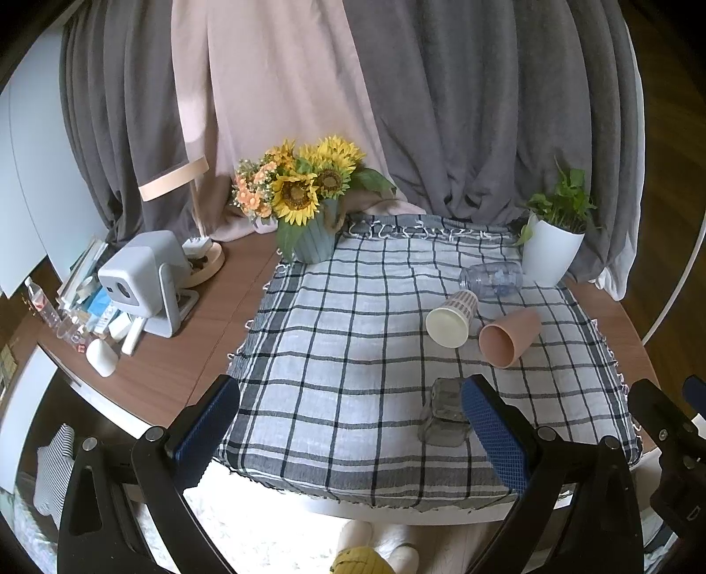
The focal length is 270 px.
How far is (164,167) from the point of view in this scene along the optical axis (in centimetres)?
50.9

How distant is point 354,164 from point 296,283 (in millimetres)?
264

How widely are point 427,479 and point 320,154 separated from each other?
45.8 cm

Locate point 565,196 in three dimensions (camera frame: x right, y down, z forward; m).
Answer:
(0.318, -0.151, 0.284)

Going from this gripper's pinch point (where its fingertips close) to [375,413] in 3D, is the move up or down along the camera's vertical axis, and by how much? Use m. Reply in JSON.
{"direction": "down", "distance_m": 0.119}

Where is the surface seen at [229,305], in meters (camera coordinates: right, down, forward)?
(-0.239, 0.013, 0.495)

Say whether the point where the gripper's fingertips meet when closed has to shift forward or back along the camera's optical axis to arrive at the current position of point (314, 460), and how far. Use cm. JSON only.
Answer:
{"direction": "forward", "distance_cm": 15.7}

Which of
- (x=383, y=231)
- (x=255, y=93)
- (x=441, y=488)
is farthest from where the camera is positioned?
(x=383, y=231)

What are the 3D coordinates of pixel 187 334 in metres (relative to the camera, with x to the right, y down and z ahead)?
(-0.307, 0.066, 0.439)

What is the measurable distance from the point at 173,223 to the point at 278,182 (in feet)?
1.787

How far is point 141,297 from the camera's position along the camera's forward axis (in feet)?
1.017

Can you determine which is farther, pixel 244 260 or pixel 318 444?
pixel 244 260

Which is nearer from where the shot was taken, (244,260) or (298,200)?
(298,200)

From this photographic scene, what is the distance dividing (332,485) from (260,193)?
0.368 metres

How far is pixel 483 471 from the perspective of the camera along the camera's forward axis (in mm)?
260

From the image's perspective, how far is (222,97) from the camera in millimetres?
424

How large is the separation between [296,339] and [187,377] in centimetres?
20.1

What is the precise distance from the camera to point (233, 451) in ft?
0.918

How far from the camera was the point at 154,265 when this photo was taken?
1.071 ft

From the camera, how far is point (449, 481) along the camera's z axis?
0.255 m

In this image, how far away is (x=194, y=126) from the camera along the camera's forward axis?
0.443 metres

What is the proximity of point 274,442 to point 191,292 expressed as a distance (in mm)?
366

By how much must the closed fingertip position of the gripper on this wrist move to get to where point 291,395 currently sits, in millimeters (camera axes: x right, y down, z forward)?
(-83, 101, 228)

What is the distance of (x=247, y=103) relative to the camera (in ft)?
1.505

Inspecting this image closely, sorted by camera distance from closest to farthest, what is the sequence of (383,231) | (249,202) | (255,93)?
(249,202), (255,93), (383,231)

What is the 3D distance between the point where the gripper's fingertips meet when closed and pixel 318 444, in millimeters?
234

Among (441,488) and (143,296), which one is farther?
(143,296)
